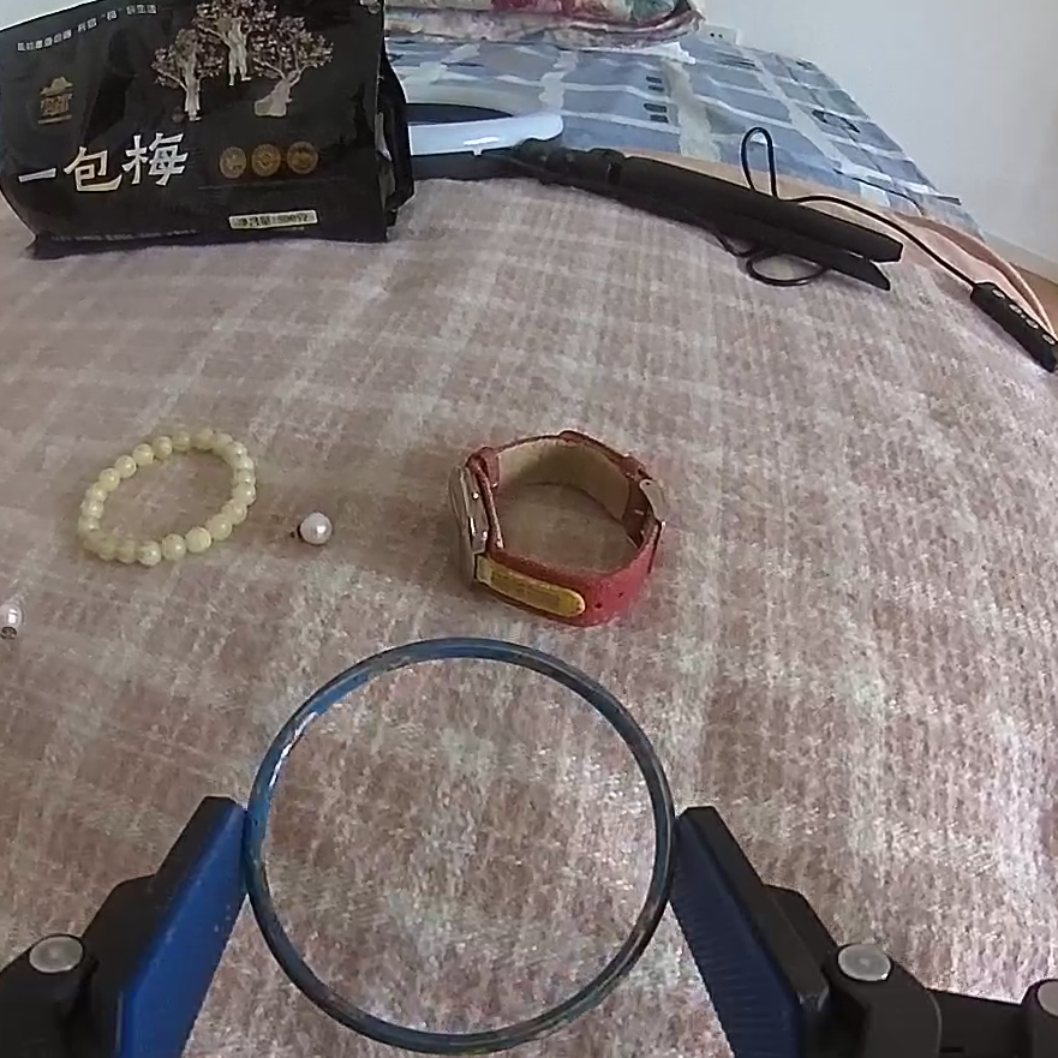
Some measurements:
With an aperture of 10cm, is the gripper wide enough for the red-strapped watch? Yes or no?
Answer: yes
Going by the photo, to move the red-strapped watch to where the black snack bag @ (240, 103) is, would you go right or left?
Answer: left
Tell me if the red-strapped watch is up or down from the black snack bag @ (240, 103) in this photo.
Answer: down
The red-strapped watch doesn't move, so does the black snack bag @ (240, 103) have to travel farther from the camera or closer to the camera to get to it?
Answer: closer
